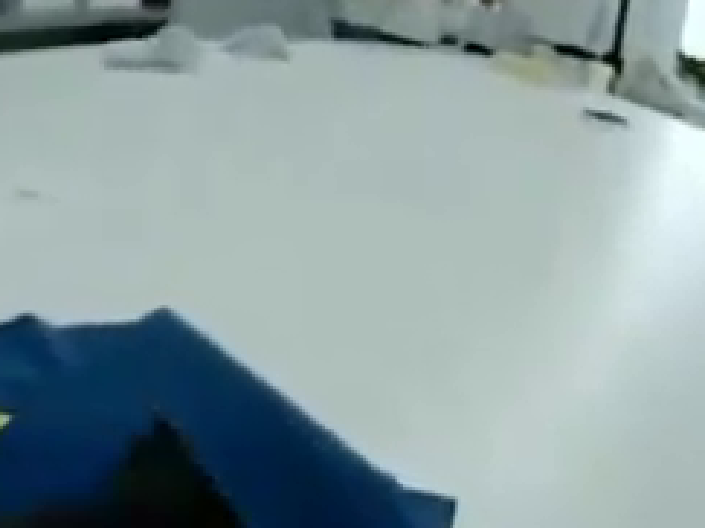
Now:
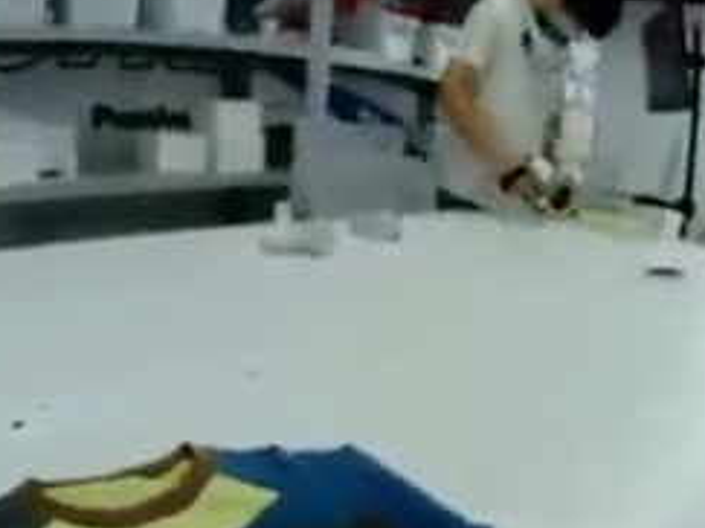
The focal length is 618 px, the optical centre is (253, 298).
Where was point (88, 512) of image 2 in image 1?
out of view
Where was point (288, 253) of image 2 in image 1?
[137, 67]
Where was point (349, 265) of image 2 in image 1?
[207, 82]
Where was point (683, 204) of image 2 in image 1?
[612, 59]
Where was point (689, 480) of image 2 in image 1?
out of view
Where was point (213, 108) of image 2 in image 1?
out of view
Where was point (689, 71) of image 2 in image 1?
out of view
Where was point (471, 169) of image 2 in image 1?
out of view
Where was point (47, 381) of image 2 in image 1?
out of view
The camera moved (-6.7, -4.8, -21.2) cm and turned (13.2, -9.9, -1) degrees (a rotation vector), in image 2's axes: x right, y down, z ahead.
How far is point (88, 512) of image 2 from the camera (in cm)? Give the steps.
Same point in image 1: out of view, so can't triangulate
Depth by eye ≈ 36.1 cm
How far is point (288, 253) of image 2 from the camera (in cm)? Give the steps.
Same point in image 1: (137, 67)
Lens distortion: too large to triangulate
Depth by eye ≈ 105.2 cm
